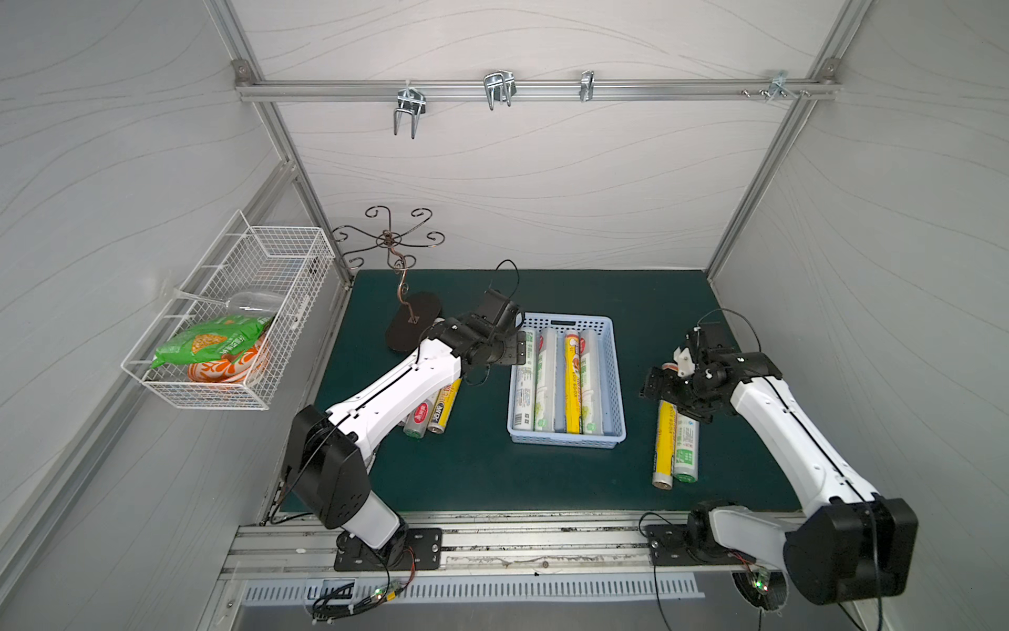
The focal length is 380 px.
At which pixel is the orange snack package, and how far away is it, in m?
(233, 368), 0.636 m
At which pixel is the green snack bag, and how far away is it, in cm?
(227, 339), 55.4 cm
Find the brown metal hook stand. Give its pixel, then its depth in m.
(409, 232), 0.882 m
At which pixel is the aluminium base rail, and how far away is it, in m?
(467, 551), 0.756 m
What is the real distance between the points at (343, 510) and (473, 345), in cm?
25.6
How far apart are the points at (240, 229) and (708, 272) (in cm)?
127.8
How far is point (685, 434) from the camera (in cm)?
85.8
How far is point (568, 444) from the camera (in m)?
0.869
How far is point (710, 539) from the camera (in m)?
0.659
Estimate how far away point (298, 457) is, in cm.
44.9
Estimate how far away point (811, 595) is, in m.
0.426
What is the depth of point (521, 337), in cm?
76.5
